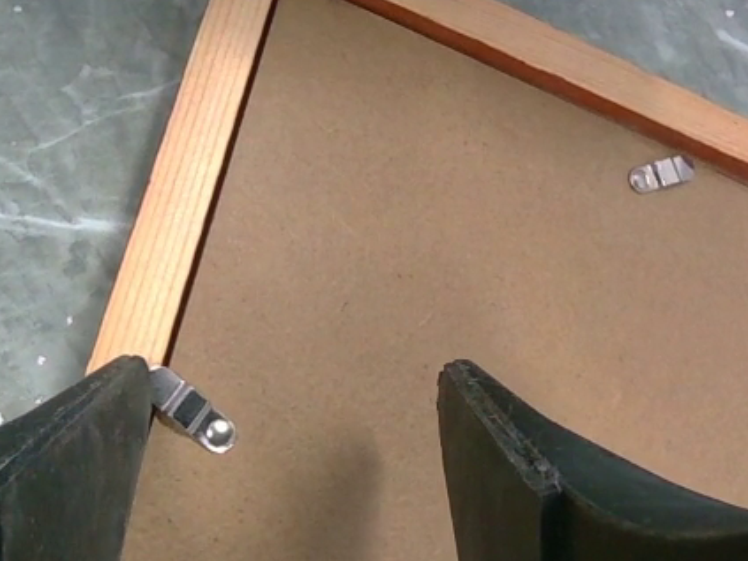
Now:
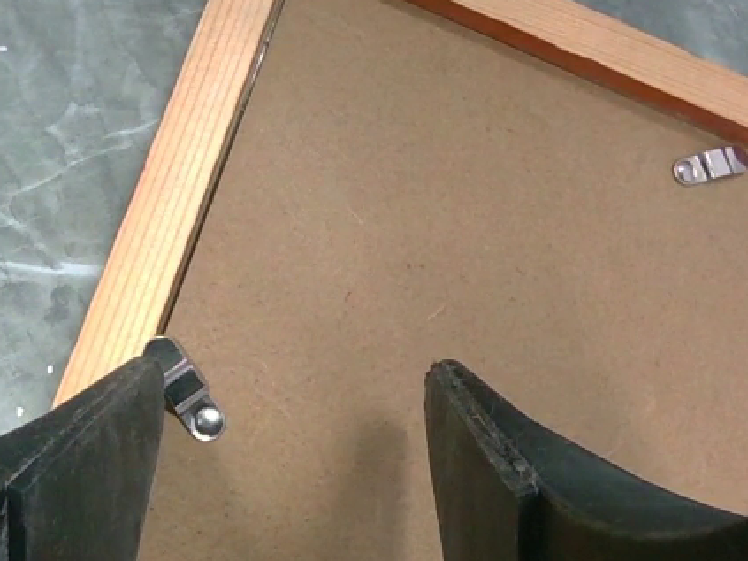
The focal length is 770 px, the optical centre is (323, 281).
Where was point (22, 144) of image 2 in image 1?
[38, 102]
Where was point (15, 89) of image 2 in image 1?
[30, 49]
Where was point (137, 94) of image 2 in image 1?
[148, 59]
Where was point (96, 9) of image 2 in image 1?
out of view
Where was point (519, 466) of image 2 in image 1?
on the gripper
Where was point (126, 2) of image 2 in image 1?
out of view
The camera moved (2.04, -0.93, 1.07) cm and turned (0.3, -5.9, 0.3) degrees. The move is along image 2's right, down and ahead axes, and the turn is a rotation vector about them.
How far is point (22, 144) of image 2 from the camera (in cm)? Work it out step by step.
Same point in image 1: (38, 102)
Lens distortion: small
Without the rotation = (38, 102) rotated by (-0.3, 5.9, -0.3) degrees = (125, 113)
Shift in x = 125 - 22 = 103 px
Pixels from centre = 125 - 323 = -198 px
Depth = (focal length × move right - pixels from centre × move ahead) / shift = (770 × 2.04 - (-198) × 1.07) / 103 = (1570.8 - (-211.86)) / 103 = 1782.66 / 103 = 17.3 cm
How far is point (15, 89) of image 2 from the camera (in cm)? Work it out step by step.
Same point in image 1: (30, 49)
Lens distortion: small
Without the rotation = (30, 49) rotated by (-0.3, 5.9, -0.3) degrees = (117, 62)
Shift in x = 117 - 15 = 102 px
Pixels from centre = 117 - 323 = -206 px
Depth = (focal length × move right - pixels from centre × move ahead) / shift = (770 × 2.04 - (-206) × 1.07) / 102 = (1570.8 - (-220.42)) / 102 = 1791.22 / 102 = 17.6 cm
